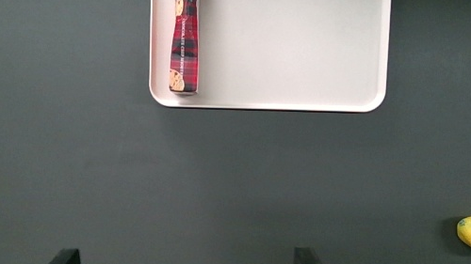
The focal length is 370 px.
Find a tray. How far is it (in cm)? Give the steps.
Position in the image: (294, 10)
Endpoints: (150, 21), (388, 27)
Span in the image = sqrt((388 - 150)^2 + (27 - 21)^2) = 238 px
Actual span: about 38.3 cm
Depth = focal length * actual span / span in the image = 370 * 38.3 / 238 = 59.5 cm
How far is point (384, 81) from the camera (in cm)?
58.6
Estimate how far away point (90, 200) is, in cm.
61.8
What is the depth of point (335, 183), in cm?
60.2
